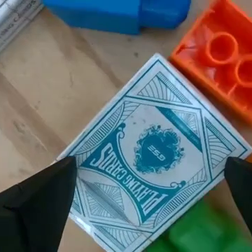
**Question:** Is the teal card box seen at [156, 158] at a distance of less than 0.02 meters from the tips of the gripper fingers? (Y/N)
**Answer:** Y.

